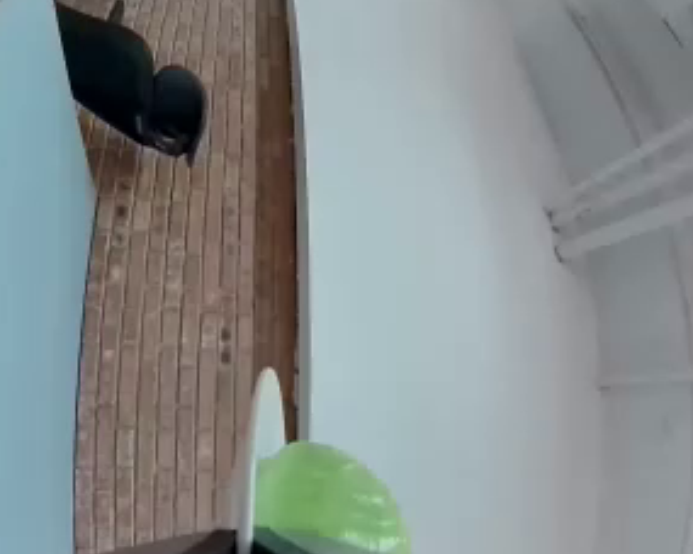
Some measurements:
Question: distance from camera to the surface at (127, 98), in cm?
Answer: I'd estimate 76.3cm.

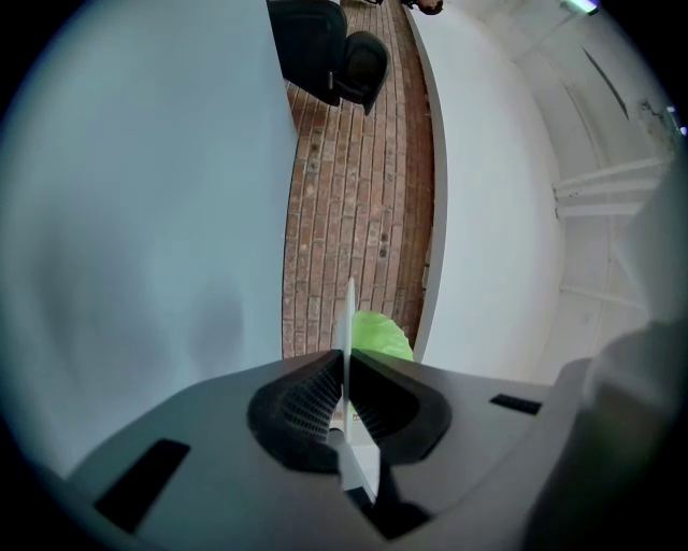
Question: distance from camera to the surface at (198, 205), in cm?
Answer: I'd estimate 17.9cm.

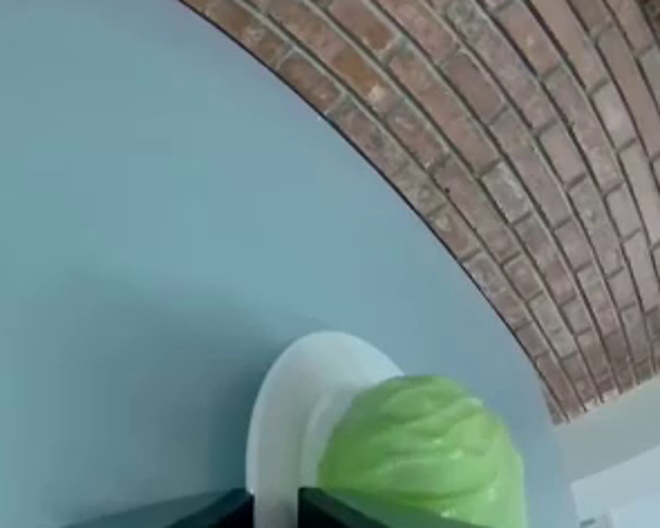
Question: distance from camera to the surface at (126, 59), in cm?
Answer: I'd estimate 22.3cm.

